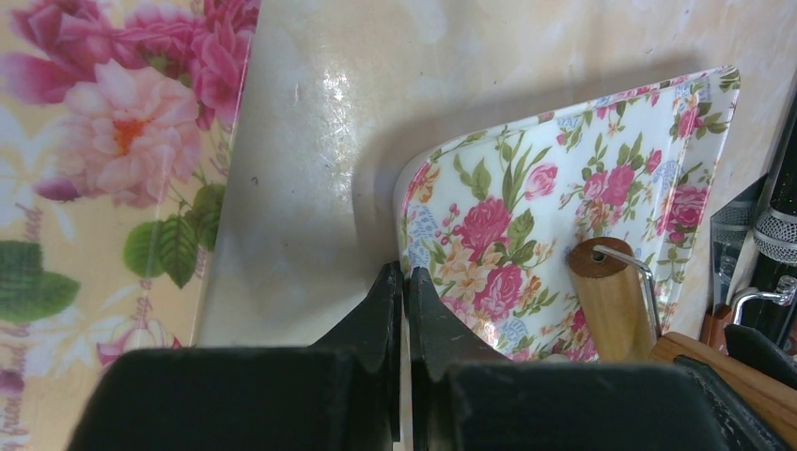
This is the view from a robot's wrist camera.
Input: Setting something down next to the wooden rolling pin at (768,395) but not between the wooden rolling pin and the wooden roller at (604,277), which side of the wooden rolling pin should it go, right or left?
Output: right
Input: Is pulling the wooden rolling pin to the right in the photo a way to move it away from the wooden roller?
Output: yes
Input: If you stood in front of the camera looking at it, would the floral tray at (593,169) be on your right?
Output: no
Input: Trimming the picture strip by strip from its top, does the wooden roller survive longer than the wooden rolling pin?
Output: no
